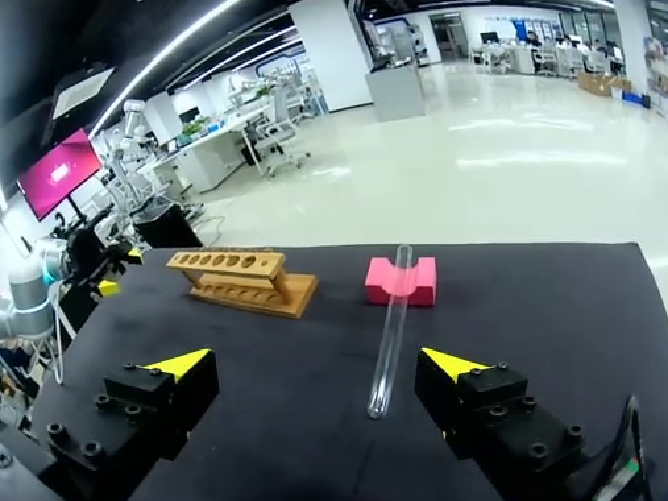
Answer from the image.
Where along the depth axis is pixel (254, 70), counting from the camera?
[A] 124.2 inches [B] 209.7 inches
[B] 209.7 inches
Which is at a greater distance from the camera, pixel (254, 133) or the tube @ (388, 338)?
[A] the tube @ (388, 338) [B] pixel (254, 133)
[B] pixel (254, 133)
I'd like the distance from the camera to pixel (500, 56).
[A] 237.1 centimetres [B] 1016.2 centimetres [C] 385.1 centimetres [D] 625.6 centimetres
[C] 385.1 centimetres
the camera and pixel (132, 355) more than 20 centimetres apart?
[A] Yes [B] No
[A] Yes
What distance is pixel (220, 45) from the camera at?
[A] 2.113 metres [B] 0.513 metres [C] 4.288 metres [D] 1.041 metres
[C] 4.288 metres
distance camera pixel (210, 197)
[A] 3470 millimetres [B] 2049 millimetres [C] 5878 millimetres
[A] 3470 millimetres
